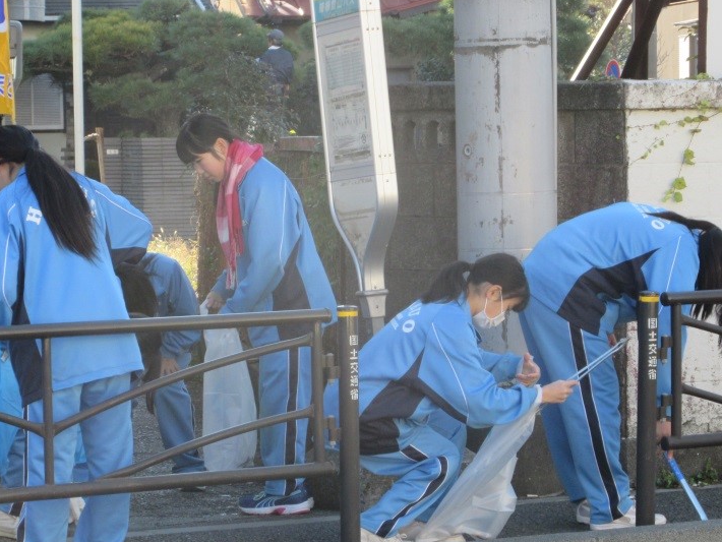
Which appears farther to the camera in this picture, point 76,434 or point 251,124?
point 251,124

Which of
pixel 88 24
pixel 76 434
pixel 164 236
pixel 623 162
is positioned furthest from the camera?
pixel 88 24

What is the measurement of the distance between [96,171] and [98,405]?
128ft

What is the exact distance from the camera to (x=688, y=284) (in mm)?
11351

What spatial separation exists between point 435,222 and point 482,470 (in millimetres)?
3988

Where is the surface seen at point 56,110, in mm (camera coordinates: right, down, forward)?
(-6188, -3265, 55093)

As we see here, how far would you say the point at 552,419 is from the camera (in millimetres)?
12364

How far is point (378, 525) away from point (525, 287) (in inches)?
45.6

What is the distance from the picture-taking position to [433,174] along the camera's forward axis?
48.2 feet

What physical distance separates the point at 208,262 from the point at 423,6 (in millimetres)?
41070

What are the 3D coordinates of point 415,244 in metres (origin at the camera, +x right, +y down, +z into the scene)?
(0.30, -0.15, 14.93)

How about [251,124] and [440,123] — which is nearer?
[440,123]

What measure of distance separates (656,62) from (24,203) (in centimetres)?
1301

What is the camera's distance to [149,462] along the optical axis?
391 inches

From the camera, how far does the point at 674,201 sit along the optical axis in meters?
14.6

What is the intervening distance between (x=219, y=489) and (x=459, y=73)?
9.18 feet

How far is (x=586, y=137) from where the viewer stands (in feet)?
47.4

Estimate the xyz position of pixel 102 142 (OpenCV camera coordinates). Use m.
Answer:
(-3.80, -1.88, 39.87)

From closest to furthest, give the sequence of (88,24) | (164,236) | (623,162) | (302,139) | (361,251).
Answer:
(361,251) → (623,162) → (302,139) → (164,236) → (88,24)

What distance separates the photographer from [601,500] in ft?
39.2

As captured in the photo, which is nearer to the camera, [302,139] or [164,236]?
[302,139]

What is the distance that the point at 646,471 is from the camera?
36.3 feet

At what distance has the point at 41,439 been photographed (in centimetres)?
996
